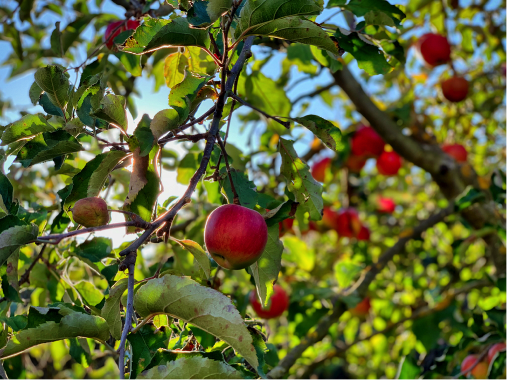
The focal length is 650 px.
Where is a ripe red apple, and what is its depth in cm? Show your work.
Pixel: (235, 236)
Edges: (222, 205), (248, 266)
Size in the image = √((248 − 222)² + (266 − 205)²) = 66 px
True size ≈ 7.7 cm
Distance = focal length × true size ÷ size in the image = 650 × 7.7 ÷ 66 = 75.8 cm
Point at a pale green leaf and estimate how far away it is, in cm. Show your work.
Pixel: (268, 265)
Edges: (261, 303), (277, 223)
Size in the image = √((277 − 261)² + (303 − 223)²) = 82 px
True size ≈ 10.3 cm
Distance = focal length × true size ÷ size in the image = 650 × 10.3 ÷ 82 = 81.6 cm
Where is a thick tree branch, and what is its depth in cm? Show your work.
Pixel: (429, 163)
Edges: (337, 71), (506, 268)
Size in the image = √((506 − 337)² + (268 − 71)²) = 260 px
True size ≈ 59.0 cm
Distance = focal length × true size ÷ size in the image = 650 × 59.0 ÷ 260 = 147.5 cm
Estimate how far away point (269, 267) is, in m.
0.83
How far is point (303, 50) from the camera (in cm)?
126.2
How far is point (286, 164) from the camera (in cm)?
87.5
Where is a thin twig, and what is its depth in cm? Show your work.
Pixel: (126, 318)
Edges: (120, 378), (134, 253)
Size in the image = √((134 − 120)² + (378 − 253)²) = 126 px
True size ≈ 12.6 cm
Distance = focal length × true size ÷ size in the image = 650 × 12.6 ÷ 126 = 65.0 cm
